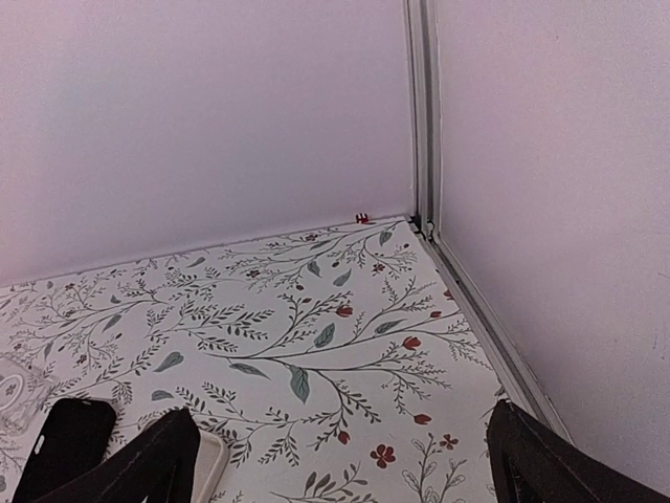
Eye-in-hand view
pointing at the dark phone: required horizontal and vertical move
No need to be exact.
left by 22 cm; down by 15 cm
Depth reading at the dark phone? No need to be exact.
around 21 cm
